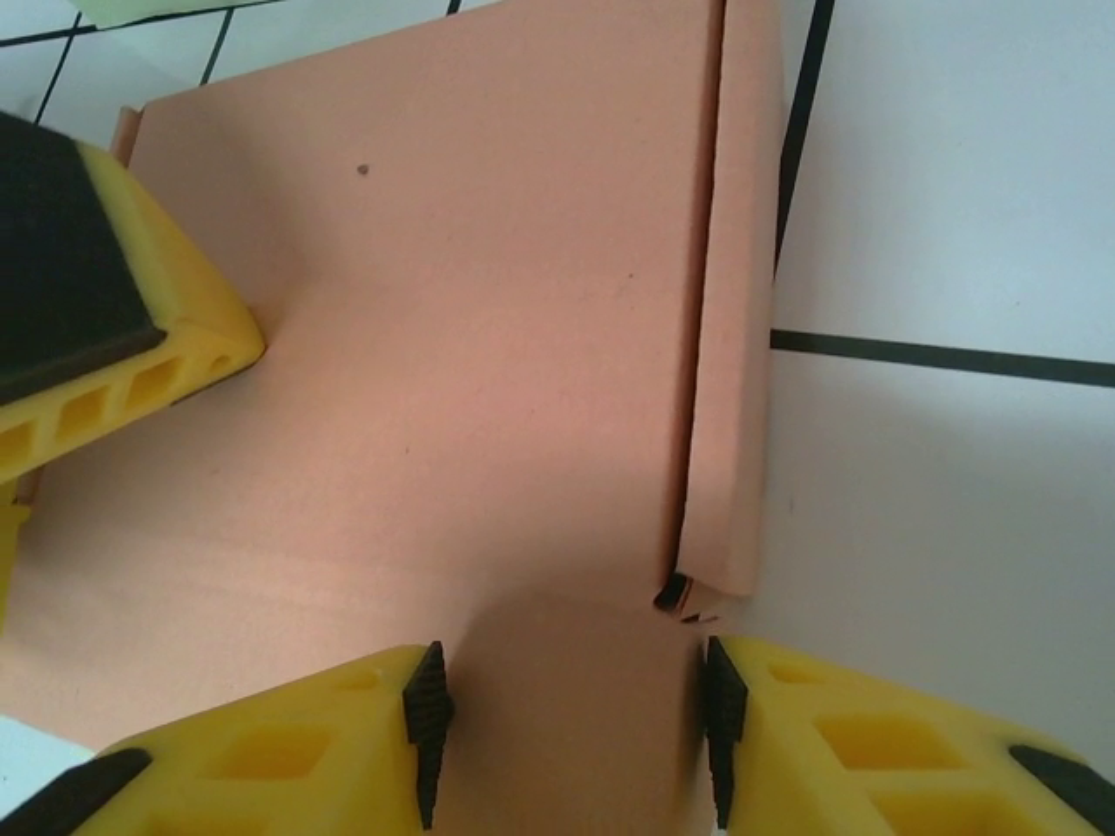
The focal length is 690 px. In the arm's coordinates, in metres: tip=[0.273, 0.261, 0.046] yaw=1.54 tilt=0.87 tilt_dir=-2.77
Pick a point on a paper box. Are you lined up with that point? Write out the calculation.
Paper box: pixel (490, 222)
Where the gripper would land if lowered vertically: (578, 678)
Gap right in the image ≈ -0.013 m
Gap up in the image ≈ 0.075 m
Image right, in the arm's axes = (cos(yaw), sin(yaw)) = (cos(1.54), sin(1.54)) = (0.031, 1.000)
Image up, in the arm's axes = (-sin(yaw), cos(yaw)) = (-1.000, 0.031)
Move = gap right × image right + gap up × image up = -0.013 × (0.031, 1.000) + 0.075 × (-1.000, 0.031) = (-0.075, -0.011) m
Target = tip + move = (0.273, 0.261) + (-0.075, -0.011) = (0.198, 0.250) m
Distance to move = √((-0.075)² + (-0.011)²) = 0.076 m
Lined up (within 0.02 m)? 0.076 ≥ 0.02, so no
